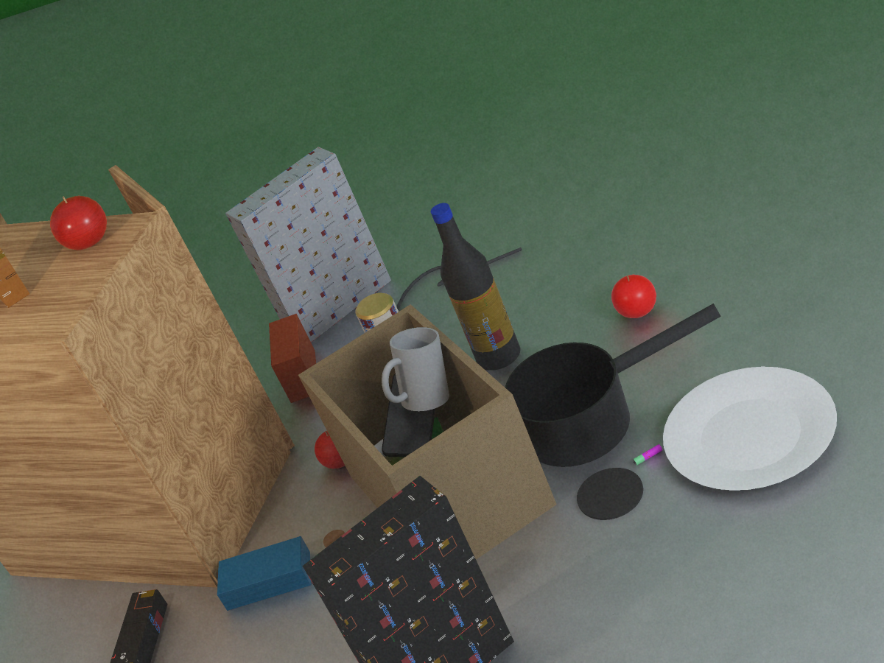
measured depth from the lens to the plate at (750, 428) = 203 cm
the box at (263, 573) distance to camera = 208 cm
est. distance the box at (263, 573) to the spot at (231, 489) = 16 cm
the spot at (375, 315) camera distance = 233 cm
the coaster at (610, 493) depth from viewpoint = 202 cm
